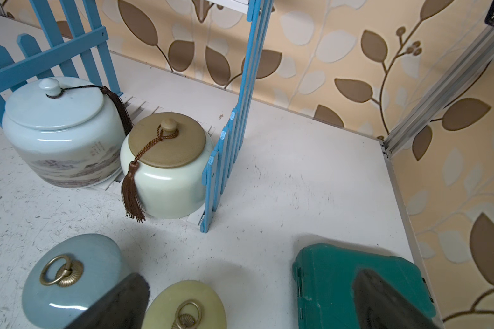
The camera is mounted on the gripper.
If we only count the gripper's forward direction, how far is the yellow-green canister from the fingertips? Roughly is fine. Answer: ~5 centimetres
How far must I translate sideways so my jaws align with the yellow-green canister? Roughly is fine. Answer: 6 centimetres left
